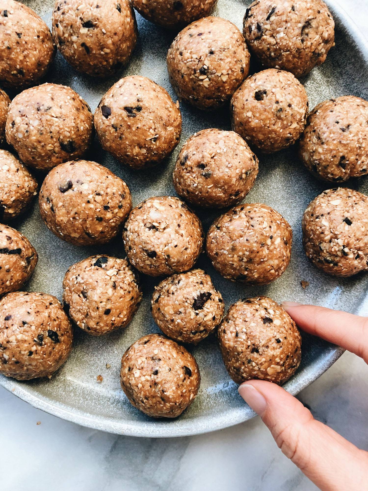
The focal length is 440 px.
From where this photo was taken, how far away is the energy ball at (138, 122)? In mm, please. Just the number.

180

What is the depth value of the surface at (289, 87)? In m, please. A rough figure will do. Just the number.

0.18

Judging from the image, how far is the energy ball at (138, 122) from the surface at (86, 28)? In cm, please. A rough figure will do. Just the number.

5

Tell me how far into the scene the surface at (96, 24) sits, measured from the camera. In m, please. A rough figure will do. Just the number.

0.18

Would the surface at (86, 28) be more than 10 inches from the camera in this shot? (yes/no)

No

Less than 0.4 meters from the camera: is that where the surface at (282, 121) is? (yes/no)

Yes

